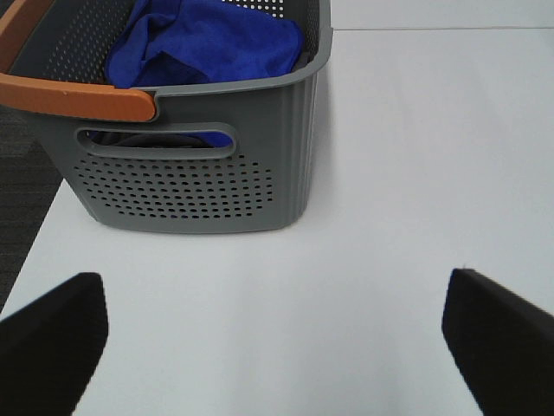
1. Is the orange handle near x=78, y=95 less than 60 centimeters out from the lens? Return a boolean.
true
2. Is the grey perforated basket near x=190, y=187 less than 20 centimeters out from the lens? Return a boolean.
false
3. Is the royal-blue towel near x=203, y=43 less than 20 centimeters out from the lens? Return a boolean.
false
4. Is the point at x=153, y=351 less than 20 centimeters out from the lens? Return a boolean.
false
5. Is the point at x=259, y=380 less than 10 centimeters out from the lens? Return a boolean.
false
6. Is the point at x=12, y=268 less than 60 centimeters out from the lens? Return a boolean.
false
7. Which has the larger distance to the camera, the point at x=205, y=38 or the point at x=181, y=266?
the point at x=205, y=38
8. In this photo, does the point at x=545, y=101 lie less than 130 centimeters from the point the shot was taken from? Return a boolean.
true
